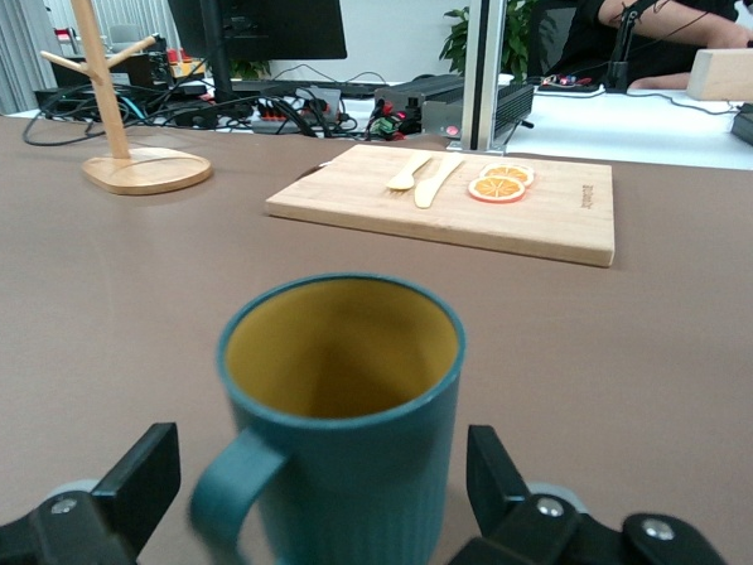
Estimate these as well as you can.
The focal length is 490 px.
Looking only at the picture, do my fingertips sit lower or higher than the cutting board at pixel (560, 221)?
In the picture, the fingertips appear lower than the cutting board at pixel (560, 221).
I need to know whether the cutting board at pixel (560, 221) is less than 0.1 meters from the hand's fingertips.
Nope.
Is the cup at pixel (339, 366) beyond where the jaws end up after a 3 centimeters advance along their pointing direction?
Yep.
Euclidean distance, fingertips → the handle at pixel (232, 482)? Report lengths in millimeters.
Estimated at 40 millimeters.
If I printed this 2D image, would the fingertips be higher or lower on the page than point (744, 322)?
In the 2D image, the fingertips appear lower than point (744, 322).
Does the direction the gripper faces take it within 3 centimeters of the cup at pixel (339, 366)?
Yep.
